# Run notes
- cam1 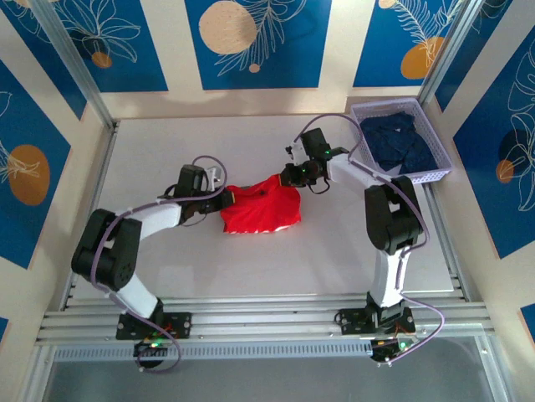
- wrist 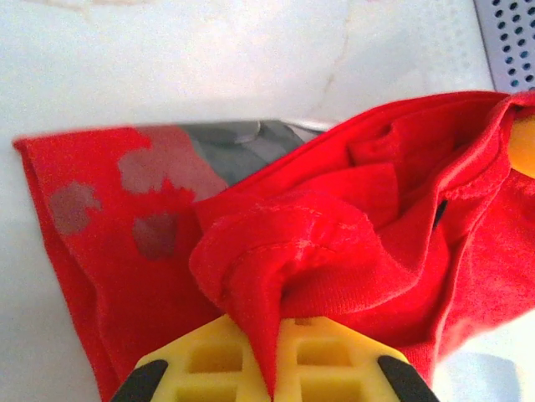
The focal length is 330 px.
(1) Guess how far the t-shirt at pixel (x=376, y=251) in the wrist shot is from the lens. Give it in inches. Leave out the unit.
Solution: 3.4
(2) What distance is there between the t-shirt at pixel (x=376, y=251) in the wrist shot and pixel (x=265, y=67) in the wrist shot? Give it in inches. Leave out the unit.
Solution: 5.4
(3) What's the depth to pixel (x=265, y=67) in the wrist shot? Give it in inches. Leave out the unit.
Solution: 7.4
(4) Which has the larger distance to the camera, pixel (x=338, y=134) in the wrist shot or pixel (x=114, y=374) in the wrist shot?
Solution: pixel (x=338, y=134) in the wrist shot
